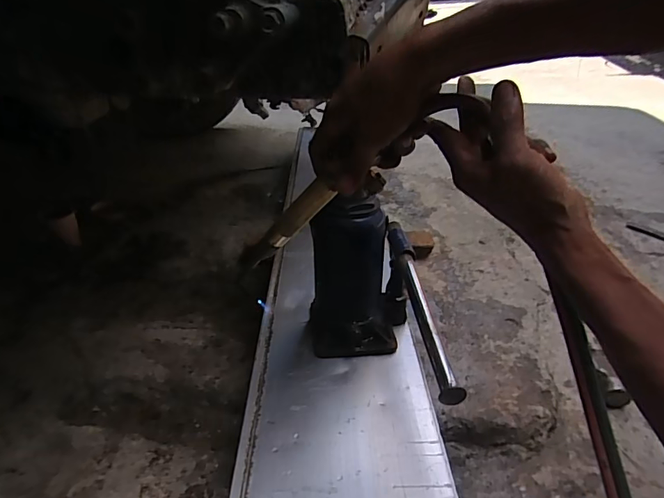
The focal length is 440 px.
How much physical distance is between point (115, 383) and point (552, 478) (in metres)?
0.651

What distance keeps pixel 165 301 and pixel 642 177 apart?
144.7cm

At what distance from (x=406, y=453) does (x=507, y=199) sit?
287 millimetres

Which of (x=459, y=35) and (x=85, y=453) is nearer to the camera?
(x=459, y=35)

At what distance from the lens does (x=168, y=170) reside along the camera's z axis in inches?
60.50

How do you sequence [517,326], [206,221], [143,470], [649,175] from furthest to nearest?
[649,175] → [206,221] → [517,326] → [143,470]

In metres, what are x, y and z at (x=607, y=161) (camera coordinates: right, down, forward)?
(0.943, -0.301, 1.493)

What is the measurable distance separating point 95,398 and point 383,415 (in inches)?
18.42

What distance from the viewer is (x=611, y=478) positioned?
1.635 ft

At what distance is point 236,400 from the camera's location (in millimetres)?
660

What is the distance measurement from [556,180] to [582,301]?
0.089 metres

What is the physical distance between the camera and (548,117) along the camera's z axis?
5.945 feet

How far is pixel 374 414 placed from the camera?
50.4 centimetres

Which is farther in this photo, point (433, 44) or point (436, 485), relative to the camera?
point (436, 485)

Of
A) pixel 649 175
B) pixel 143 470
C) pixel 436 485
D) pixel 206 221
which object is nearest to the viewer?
pixel 436 485

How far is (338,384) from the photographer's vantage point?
54.1 centimetres

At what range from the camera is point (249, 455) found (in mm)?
456

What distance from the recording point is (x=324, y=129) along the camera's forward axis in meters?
0.404

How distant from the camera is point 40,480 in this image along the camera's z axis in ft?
1.919

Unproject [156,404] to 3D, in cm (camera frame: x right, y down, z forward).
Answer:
(-27.4, 24.3, 68.1)

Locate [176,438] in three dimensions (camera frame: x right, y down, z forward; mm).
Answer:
(-225, 275, 633)

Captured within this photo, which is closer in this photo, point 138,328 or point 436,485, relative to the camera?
point 436,485

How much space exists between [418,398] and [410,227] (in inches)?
23.11
